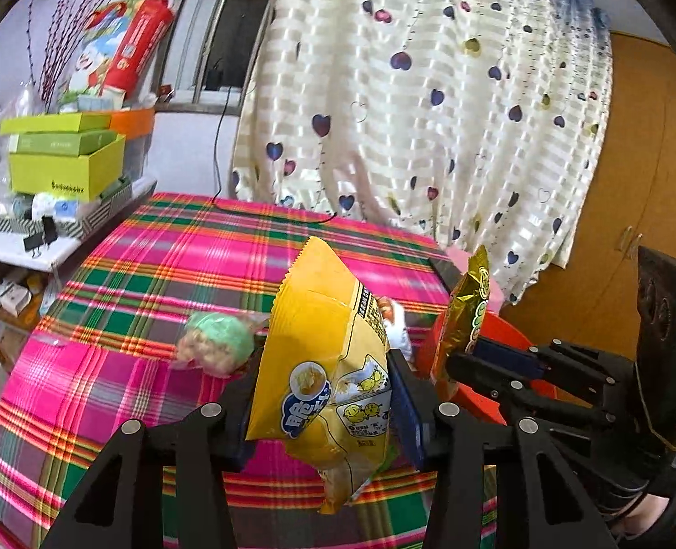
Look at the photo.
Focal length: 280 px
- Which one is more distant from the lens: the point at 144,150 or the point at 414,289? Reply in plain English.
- The farther one is the point at 144,150.
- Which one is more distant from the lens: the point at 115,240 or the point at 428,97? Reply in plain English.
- The farther one is the point at 428,97.
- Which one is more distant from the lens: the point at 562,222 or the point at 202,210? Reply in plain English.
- The farther one is the point at 562,222.
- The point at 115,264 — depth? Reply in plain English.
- Approximately 32.2 cm.
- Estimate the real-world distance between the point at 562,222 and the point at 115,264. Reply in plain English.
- Close to 130.7 cm.
